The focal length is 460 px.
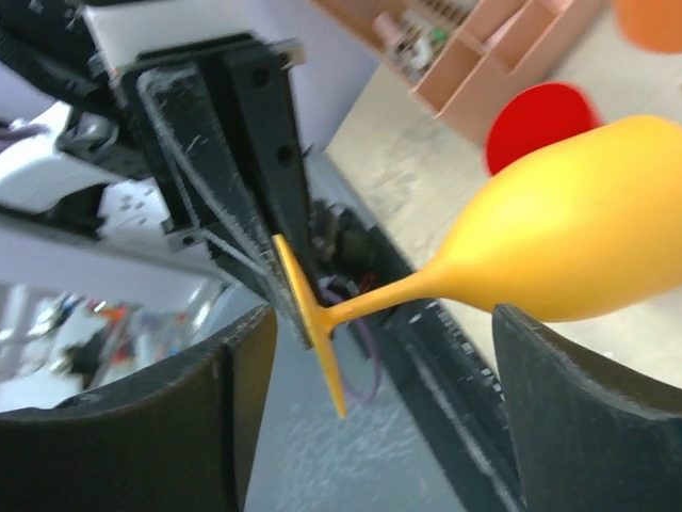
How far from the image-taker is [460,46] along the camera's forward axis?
517 millimetres

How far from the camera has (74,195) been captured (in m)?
0.505

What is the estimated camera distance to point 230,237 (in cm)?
22.2

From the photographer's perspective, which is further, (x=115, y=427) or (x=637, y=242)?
(x=637, y=242)

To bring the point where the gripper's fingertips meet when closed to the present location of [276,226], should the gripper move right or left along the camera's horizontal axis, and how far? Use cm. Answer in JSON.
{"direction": "left", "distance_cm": 4.1}

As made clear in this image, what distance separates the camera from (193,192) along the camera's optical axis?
0.211m

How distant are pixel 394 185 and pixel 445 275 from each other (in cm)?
49.4

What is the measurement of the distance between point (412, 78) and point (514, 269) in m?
0.550

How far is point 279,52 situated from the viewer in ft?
0.669

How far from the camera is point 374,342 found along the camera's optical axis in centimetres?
60.5

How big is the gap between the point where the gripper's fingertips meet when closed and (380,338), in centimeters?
45.8

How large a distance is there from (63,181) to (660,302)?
0.512m

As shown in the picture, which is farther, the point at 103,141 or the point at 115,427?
the point at 103,141

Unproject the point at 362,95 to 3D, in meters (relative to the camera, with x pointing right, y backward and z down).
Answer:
(0.038, -0.779, -0.268)

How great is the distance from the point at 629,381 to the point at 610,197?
0.339ft

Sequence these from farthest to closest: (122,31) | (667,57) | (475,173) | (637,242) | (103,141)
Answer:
(475,173), (667,57), (103,141), (122,31), (637,242)

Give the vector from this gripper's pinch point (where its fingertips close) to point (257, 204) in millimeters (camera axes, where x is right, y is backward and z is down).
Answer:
(-49, -54, -40)

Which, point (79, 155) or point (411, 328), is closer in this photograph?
point (79, 155)

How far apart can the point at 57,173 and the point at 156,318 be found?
3.264 ft

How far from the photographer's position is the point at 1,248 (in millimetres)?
902

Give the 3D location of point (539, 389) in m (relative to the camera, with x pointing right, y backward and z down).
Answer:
(0.045, -0.101, 0.031)

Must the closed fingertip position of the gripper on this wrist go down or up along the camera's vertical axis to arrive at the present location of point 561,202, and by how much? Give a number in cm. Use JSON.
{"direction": "up", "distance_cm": 3.8}

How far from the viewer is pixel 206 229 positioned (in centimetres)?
22.6

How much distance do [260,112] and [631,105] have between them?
1.309 feet

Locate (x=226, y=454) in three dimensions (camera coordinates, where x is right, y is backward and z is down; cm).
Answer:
(-2.5, -10.5, 4.4)

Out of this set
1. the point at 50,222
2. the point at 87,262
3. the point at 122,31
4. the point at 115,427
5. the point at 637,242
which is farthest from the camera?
the point at 87,262

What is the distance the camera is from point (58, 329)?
4.751 feet
